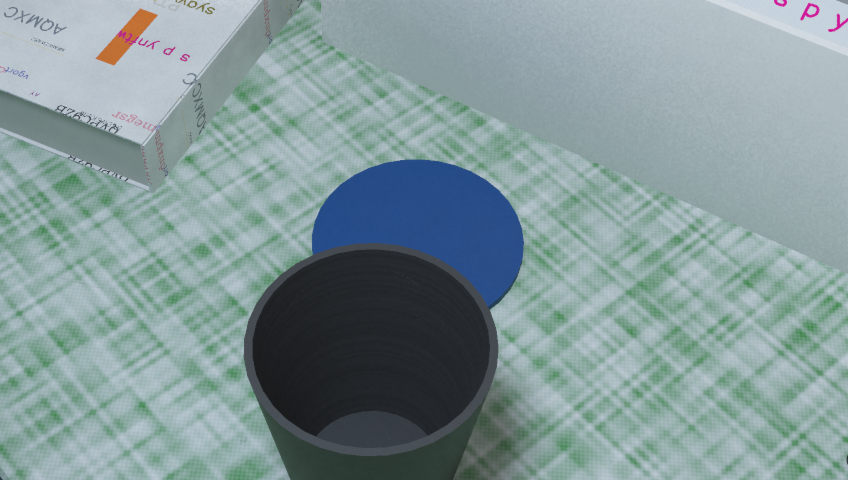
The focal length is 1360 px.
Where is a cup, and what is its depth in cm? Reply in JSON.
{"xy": [371, 364], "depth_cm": 54.4}
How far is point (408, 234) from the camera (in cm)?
62.2
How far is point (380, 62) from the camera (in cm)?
69.1
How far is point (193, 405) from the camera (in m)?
0.568
